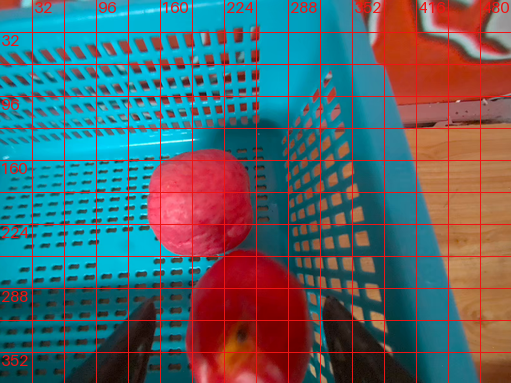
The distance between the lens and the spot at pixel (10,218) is 18.7 cm.
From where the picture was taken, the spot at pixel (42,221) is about 18.7 cm away.
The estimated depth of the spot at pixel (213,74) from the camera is 15.9 cm.
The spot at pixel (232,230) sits 13.9 cm from the camera.
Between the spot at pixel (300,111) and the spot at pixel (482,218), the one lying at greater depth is the spot at pixel (482,218).
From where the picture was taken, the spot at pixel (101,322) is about 16.8 cm away.
